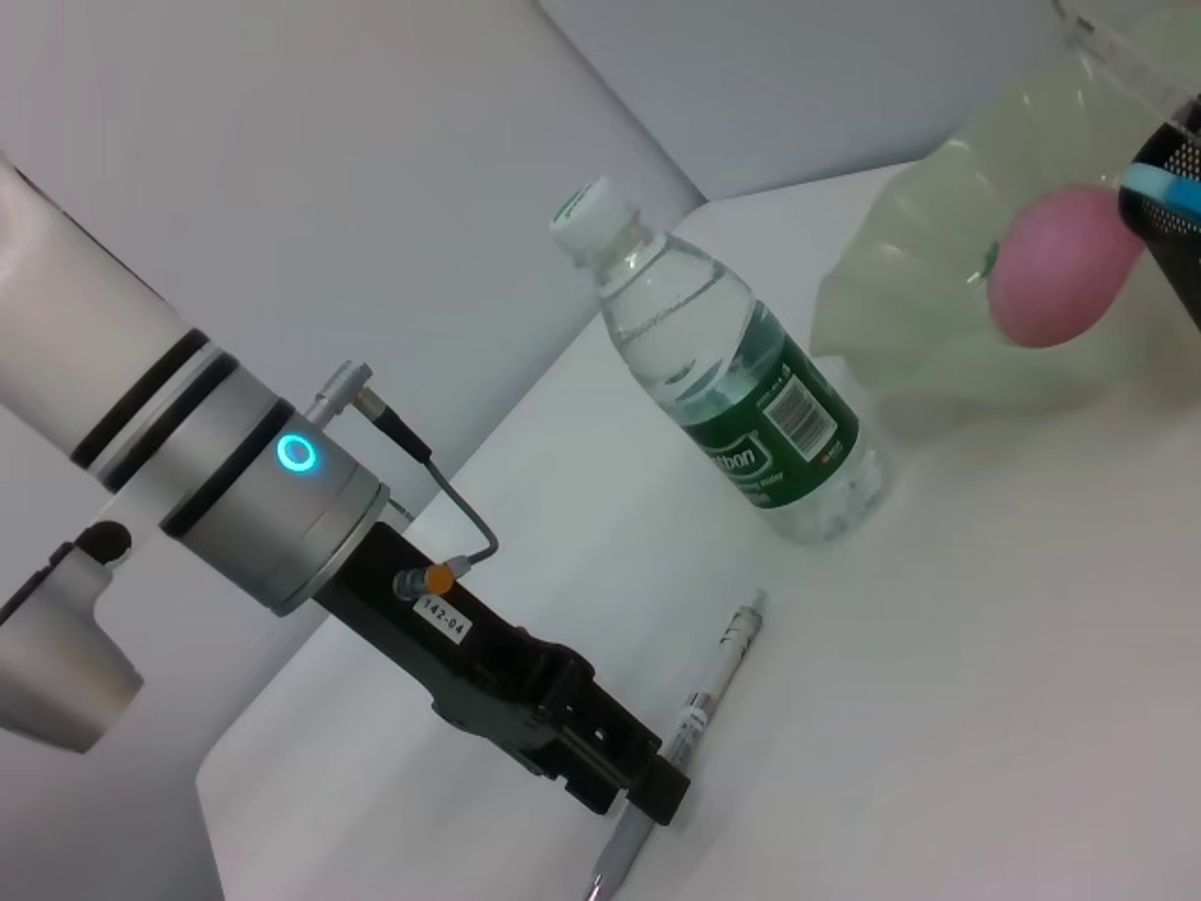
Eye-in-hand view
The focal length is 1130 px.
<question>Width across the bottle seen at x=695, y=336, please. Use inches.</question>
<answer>2.3 inches.</answer>
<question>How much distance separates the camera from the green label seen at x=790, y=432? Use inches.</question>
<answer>17.9 inches.</answer>
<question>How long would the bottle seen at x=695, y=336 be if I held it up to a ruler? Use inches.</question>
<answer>7.0 inches.</answer>
